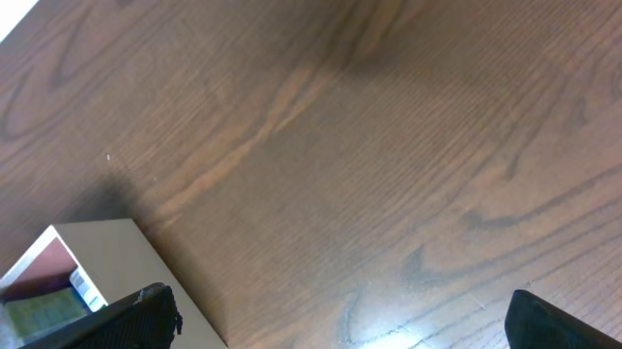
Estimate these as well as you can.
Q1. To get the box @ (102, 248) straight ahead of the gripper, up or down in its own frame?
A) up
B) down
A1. B

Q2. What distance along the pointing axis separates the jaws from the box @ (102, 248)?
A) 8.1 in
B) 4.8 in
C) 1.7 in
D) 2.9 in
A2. A

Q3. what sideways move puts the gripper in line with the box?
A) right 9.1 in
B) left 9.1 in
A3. B

